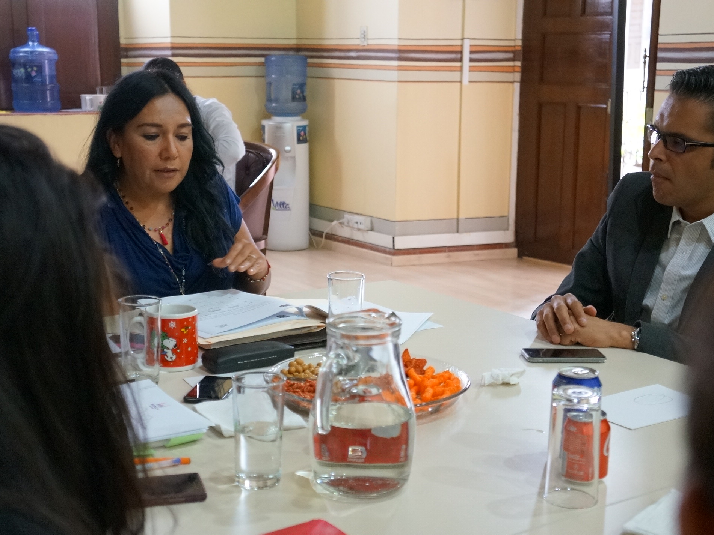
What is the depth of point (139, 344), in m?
1.771
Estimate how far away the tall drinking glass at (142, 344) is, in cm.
180.5
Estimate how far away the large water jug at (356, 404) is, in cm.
139.1
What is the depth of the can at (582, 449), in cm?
144.1
